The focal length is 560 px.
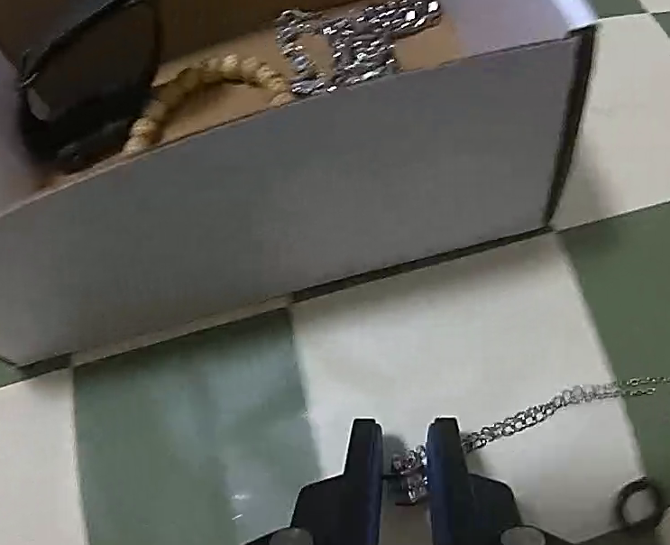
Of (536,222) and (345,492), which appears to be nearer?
(345,492)

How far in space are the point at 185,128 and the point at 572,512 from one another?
17.1 cm

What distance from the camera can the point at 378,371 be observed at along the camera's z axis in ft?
0.457

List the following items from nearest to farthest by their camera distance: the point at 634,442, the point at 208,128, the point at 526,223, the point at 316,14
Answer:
the point at 208,128 → the point at 634,442 → the point at 526,223 → the point at 316,14

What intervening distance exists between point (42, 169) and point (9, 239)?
0.107 metres

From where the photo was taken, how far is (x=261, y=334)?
15.0 cm

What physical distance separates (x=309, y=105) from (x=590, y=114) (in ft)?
0.362

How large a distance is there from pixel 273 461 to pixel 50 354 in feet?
0.263

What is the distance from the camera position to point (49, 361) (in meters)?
0.163

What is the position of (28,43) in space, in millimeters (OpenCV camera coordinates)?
(-123, -89, 180)

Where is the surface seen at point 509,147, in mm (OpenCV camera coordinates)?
(36, -26, 109)

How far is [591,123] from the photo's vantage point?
0.511ft

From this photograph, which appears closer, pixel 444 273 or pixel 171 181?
pixel 171 181

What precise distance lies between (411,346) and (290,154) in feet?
0.207

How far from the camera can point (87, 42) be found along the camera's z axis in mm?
155

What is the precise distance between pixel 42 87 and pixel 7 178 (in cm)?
3.7

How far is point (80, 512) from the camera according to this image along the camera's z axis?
141mm

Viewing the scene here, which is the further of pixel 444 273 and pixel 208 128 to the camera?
pixel 444 273

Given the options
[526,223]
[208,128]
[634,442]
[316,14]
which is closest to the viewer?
[208,128]

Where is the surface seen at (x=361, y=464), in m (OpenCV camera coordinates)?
(0.005, 0.038, 0.104)

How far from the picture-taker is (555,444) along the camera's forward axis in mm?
122

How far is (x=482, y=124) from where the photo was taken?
10.1 centimetres

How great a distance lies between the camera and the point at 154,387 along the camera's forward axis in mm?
151
